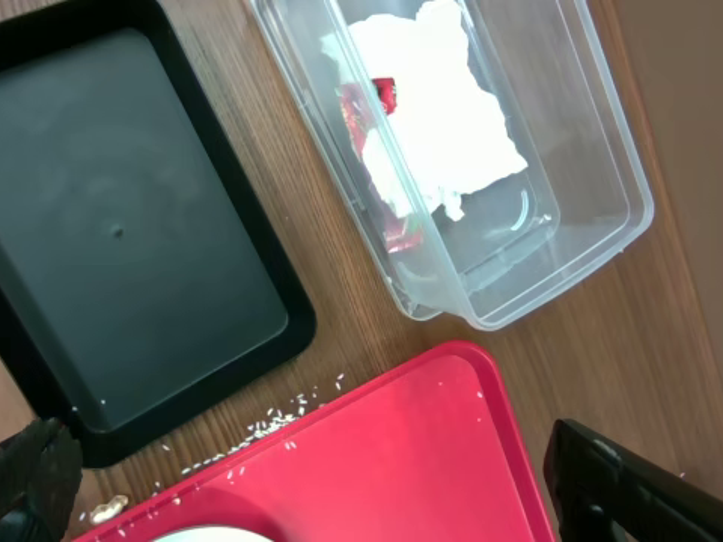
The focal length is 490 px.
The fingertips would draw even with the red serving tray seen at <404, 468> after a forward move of 9.1 inches.
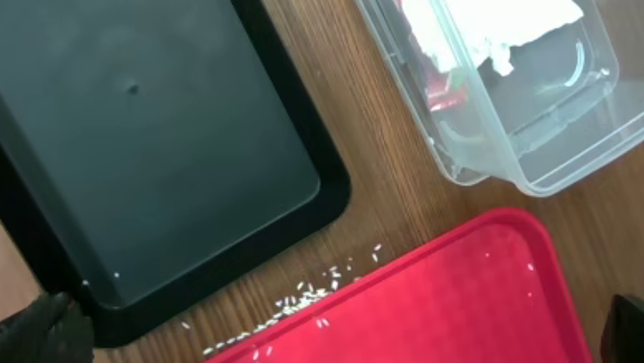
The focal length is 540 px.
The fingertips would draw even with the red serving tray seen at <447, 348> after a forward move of 9.1 inches.
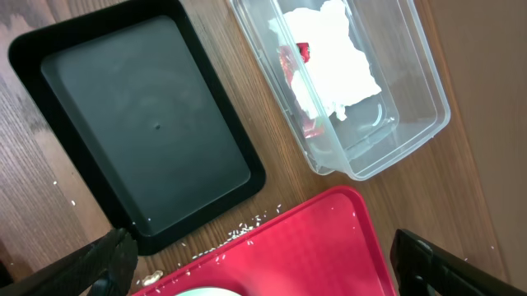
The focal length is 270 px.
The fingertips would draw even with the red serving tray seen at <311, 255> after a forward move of 9.1 inches.
